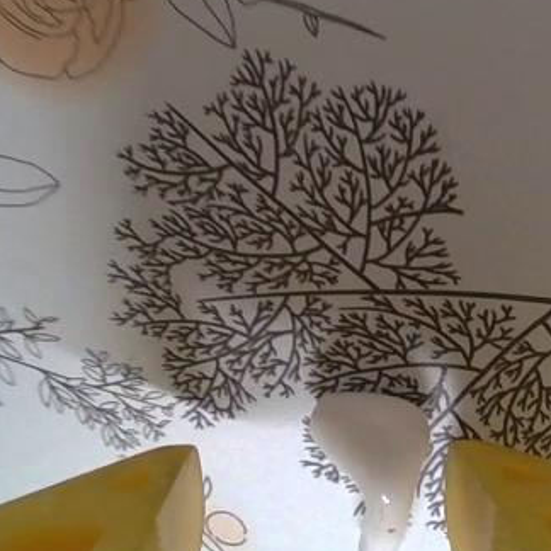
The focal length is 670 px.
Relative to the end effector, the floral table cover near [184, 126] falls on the left.
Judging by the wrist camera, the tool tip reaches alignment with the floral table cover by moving up.
